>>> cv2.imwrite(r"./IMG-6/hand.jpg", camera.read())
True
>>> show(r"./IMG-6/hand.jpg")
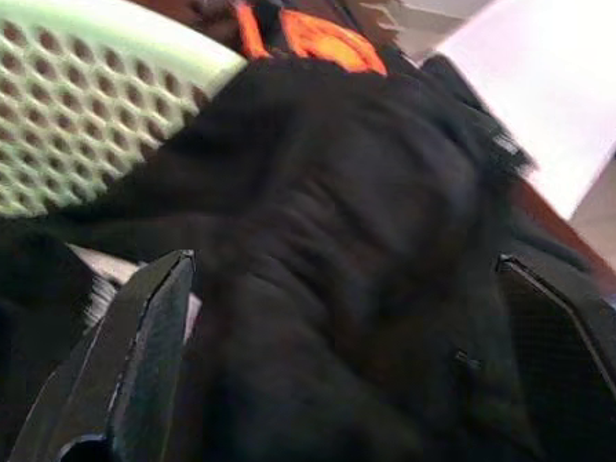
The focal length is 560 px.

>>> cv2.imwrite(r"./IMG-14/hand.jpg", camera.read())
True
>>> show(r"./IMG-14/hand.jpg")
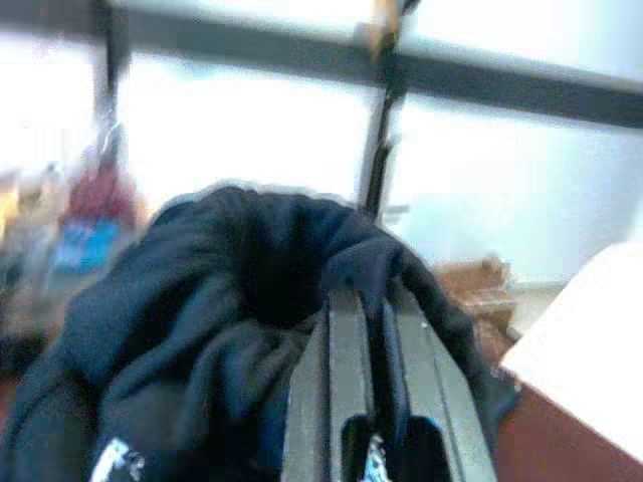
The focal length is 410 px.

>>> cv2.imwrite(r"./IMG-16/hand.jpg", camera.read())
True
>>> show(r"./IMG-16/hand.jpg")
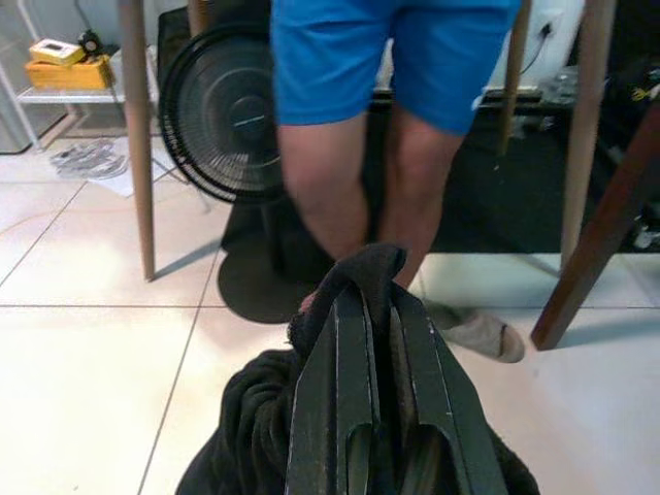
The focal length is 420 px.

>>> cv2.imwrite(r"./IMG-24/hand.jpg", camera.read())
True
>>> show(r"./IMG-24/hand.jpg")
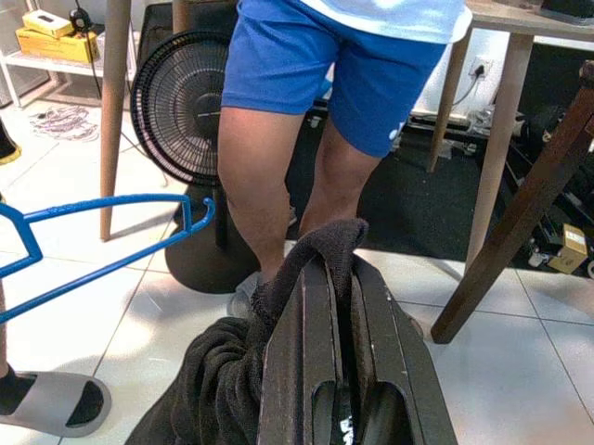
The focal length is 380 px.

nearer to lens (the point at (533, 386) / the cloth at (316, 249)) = the cloth at (316, 249)
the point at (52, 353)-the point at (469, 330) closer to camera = the point at (52, 353)
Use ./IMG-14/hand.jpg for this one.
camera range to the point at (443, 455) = 0.062 m
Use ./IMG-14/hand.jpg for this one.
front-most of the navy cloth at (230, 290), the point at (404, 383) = the point at (404, 383)
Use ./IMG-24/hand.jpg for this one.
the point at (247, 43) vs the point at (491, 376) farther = the point at (491, 376)
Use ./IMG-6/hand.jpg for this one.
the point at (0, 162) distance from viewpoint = 0.220 m
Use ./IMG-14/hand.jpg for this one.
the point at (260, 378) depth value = 0.096 m
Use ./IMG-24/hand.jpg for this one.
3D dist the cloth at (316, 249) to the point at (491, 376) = 0.979 m
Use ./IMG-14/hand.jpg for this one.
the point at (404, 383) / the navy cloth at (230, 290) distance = 0.061 m
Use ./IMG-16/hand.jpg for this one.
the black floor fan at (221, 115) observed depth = 0.756 m
